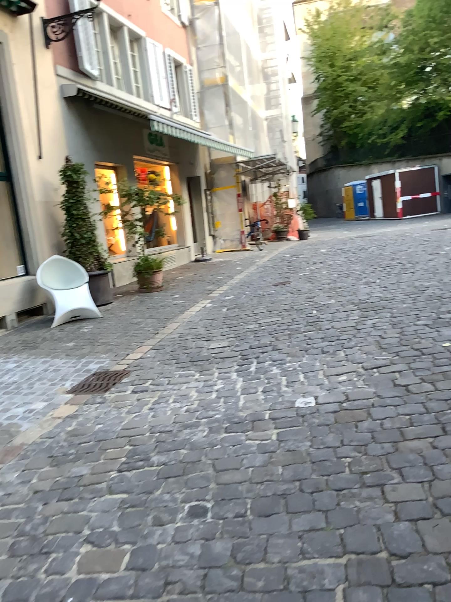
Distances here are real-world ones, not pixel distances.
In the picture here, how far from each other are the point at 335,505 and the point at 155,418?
1570mm

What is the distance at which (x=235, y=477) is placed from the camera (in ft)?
7.99

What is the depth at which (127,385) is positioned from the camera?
4148mm

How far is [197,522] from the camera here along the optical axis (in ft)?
7.05

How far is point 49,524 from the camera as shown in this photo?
2336mm

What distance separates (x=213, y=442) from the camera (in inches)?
112

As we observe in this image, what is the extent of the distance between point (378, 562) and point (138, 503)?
114 centimetres

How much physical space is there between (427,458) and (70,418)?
95.3 inches

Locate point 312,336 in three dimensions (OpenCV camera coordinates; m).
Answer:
(0.81, 0.38, 4.58)

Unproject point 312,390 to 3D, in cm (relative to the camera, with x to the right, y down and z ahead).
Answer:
(59, 64, 334)

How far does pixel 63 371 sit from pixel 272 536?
123 inches

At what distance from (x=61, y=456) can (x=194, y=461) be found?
3.00ft

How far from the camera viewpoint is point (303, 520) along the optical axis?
2031 millimetres

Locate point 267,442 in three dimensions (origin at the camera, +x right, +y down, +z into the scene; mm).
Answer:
(236, 805, 2721)

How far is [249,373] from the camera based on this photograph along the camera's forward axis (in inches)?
155

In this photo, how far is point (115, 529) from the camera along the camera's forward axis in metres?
2.20

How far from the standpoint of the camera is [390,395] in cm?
301
